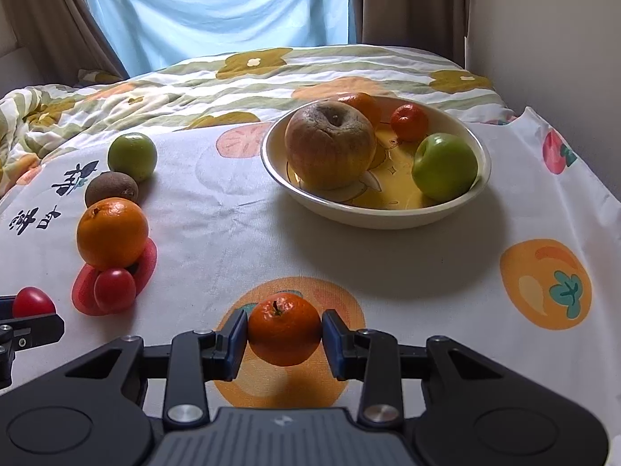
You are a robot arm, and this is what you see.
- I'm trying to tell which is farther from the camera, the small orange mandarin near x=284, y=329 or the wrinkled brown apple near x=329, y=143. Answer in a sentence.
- The wrinkled brown apple is further.
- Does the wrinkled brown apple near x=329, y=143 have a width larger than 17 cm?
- No.
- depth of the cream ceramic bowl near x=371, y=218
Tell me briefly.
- Depth: 21.1 cm.
